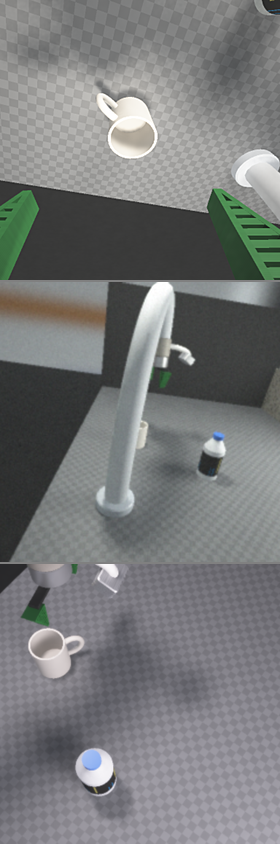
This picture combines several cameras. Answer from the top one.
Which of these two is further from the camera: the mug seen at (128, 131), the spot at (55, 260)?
Comparing the mug seen at (128, 131) with the spot at (55, 260), the object at greater depth is the spot at (55, 260).
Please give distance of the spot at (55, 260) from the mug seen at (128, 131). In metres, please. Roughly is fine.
From the spot at (55, 260) to the mug seen at (128, 131) it is 2.57 m.
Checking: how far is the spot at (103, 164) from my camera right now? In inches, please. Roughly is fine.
The depth of the spot at (103, 164) is 15 in.
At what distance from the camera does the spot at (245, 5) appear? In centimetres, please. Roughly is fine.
The z-distance from the camera to the spot at (245, 5) is 26 cm.
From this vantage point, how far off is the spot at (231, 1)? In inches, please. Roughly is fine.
The spot at (231, 1) sits 10 in from the camera.
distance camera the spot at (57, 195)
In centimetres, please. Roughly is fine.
The spot at (57, 195) sits 162 cm from the camera.
